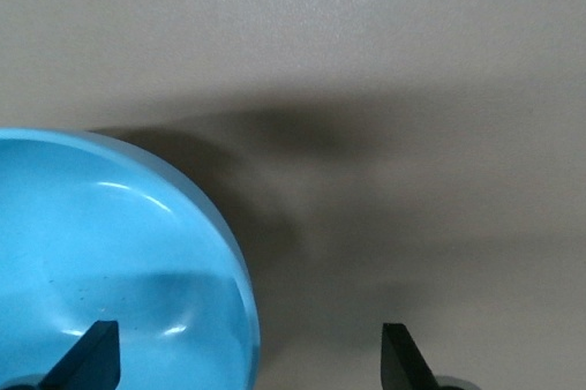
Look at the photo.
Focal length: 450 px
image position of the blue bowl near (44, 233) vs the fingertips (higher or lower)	higher
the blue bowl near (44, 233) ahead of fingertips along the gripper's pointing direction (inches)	0.6
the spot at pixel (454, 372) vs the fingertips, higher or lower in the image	lower
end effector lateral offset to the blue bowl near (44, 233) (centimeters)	left 8.4
